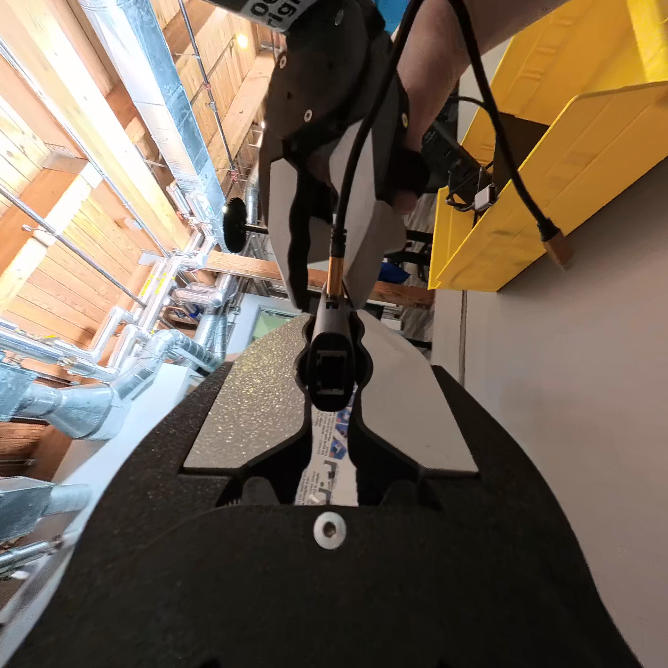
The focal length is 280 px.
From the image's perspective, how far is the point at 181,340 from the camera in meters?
2.90

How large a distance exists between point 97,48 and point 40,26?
1202 millimetres

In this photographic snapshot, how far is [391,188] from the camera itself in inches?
5.57

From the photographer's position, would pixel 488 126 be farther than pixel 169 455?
Yes

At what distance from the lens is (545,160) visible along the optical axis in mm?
230

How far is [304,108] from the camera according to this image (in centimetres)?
15.4

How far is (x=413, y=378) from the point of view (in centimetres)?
8.9

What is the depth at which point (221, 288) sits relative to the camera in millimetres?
3419

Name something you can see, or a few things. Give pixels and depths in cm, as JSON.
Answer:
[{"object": "lit ceiling lamp", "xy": [241, 40], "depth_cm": 429.5}, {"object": "grey desk", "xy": [560, 415], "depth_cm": 27.1}, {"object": "yellow bin", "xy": [564, 188], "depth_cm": 25.3}]

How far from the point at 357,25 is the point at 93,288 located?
11.736ft

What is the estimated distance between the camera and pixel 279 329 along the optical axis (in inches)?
4.39

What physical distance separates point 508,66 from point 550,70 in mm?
45

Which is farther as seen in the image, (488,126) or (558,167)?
(488,126)

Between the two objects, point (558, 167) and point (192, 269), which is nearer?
point (558, 167)

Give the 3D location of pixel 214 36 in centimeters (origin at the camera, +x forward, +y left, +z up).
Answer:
(376.3, 160.0, 400.1)

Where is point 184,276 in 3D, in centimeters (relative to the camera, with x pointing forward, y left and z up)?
(365.1, 194.2, 74.6)

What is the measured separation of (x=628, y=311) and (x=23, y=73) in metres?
2.96

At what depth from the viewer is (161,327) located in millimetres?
3677
